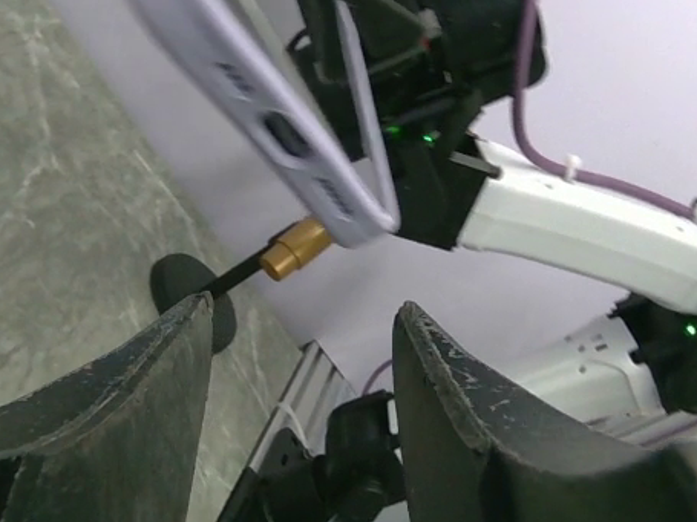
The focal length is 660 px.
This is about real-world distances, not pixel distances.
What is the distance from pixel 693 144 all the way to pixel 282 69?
2.481 ft

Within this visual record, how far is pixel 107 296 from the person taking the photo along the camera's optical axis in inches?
22.07

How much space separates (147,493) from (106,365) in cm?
2.0

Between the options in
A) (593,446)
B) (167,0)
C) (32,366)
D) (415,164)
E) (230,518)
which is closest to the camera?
(593,446)

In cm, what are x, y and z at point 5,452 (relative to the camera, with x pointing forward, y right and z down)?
(6.4, -3.3, 1.9)

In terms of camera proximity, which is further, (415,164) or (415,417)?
(415,164)

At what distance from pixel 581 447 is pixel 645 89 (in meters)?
0.752

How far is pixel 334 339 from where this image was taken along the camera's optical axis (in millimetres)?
860

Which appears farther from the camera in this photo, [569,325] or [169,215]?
[569,325]

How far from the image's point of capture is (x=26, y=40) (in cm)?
65.5

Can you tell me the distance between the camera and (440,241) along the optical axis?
15.82 inches

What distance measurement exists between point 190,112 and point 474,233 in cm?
49.2

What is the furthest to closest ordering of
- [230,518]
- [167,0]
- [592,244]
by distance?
[230,518], [592,244], [167,0]

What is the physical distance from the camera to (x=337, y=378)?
2.818ft

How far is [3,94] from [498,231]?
0.458 metres

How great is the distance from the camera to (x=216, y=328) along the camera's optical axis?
0.654 m

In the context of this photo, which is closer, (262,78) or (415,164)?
(262,78)

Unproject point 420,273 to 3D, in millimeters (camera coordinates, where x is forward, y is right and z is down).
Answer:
(806, 87, 14)

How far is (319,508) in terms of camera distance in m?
0.546

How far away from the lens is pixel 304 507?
1.806ft

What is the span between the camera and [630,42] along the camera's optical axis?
0.711 metres

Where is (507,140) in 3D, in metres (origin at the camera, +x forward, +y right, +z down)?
(0.743, 0.178, -0.136)
